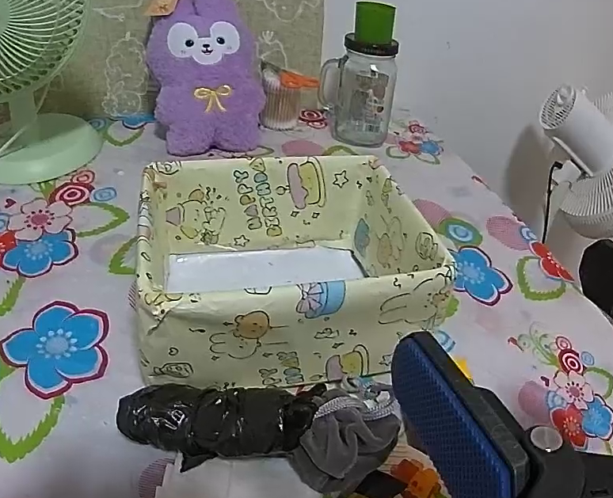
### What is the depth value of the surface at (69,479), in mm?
Depth: 246 millimetres.

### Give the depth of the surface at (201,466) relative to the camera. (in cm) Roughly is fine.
I'd say 25 centimetres.

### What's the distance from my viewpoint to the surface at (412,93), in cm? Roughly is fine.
78 centimetres, roughly.

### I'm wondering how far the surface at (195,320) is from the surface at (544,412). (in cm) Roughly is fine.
I get 27 centimetres.

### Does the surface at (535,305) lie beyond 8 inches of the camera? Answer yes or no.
yes

